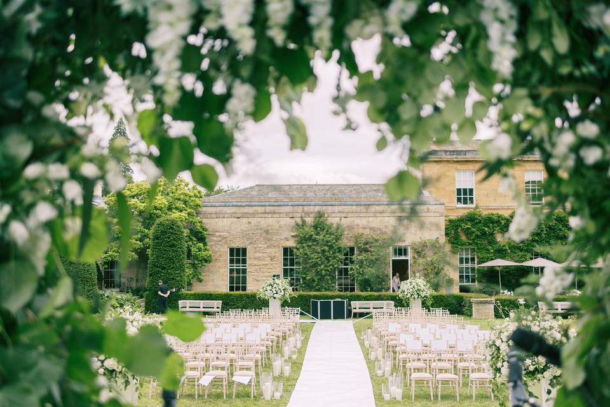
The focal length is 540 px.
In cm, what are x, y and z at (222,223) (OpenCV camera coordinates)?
(-413, 101, 2731)

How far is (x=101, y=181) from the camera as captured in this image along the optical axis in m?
1.25

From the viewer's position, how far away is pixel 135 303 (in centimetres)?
1666

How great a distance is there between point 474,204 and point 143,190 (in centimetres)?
1688

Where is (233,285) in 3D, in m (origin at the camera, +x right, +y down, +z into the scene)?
(-3.56, 4.07, 27.11)

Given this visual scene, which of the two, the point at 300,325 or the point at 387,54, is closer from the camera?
the point at 387,54

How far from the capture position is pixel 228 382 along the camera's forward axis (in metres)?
10.1

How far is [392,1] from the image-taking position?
1104mm

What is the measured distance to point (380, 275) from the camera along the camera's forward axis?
1722mm

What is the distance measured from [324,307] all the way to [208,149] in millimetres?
21309

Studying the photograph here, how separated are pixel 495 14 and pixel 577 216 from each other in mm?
617

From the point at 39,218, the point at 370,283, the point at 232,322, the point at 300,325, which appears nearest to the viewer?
the point at 39,218

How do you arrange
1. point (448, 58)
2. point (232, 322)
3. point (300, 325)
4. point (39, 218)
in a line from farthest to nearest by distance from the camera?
1. point (300, 325)
2. point (232, 322)
3. point (448, 58)
4. point (39, 218)

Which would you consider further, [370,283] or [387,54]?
[370,283]

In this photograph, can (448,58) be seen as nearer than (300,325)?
Yes

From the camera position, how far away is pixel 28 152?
107cm

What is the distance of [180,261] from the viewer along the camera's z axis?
2375cm

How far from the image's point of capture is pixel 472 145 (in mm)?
28375

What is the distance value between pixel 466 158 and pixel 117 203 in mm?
28771

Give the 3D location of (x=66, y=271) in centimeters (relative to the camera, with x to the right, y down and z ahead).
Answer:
(-62, 18, 142)

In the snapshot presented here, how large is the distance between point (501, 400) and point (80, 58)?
594cm

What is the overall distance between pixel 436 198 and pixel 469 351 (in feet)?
60.3

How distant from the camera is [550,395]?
6.11m
